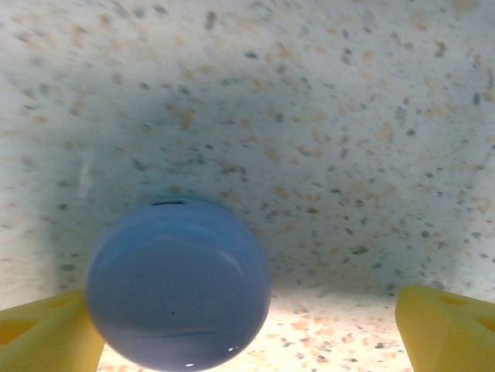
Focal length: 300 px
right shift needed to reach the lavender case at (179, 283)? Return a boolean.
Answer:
False
